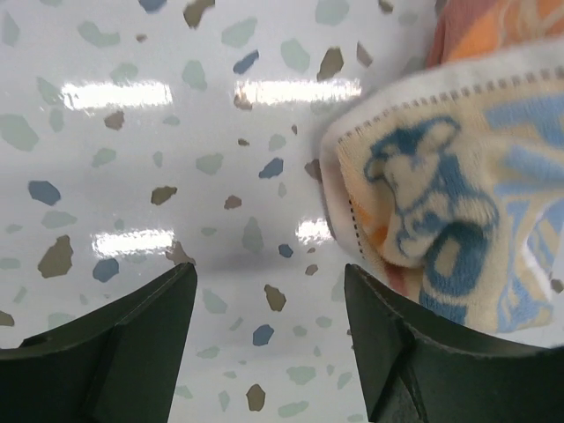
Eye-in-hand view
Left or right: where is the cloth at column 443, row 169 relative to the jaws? Right.
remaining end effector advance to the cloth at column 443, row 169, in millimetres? 27mm.
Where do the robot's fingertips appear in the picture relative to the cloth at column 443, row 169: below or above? Below.
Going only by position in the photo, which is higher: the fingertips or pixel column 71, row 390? The fingertips.
